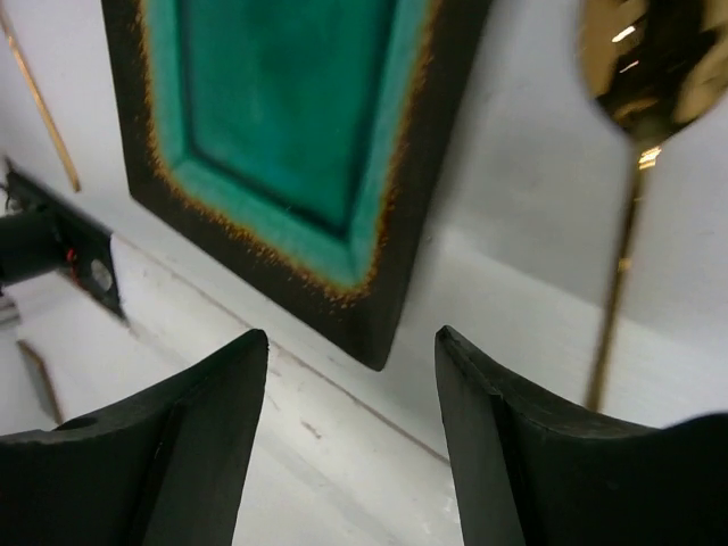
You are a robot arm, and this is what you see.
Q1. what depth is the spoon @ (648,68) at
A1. 0.122 m

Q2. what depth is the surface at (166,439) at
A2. 0.075 m

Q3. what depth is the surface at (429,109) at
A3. 0.149 m

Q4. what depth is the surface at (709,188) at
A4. 0.125 m

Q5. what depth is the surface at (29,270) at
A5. 0.408 m

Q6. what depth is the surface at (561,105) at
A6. 0.139 m

